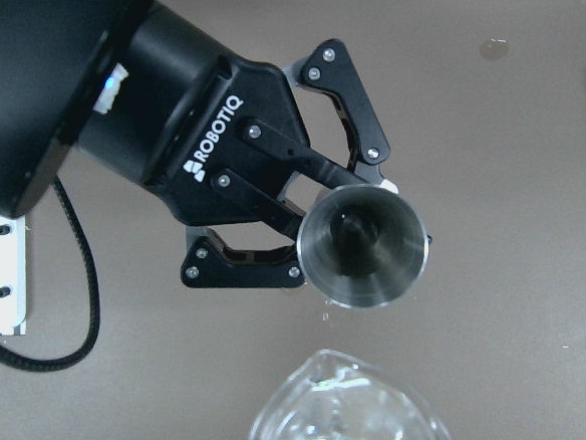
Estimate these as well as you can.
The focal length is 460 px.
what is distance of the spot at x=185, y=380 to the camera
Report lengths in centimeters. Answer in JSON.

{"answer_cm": 45.1}

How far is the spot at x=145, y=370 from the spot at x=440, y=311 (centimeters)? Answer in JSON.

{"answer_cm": 28.6}

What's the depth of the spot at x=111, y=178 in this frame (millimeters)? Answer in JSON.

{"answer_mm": 456}

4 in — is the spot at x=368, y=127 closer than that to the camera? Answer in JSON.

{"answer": false}

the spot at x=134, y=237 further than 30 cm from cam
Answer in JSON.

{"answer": true}

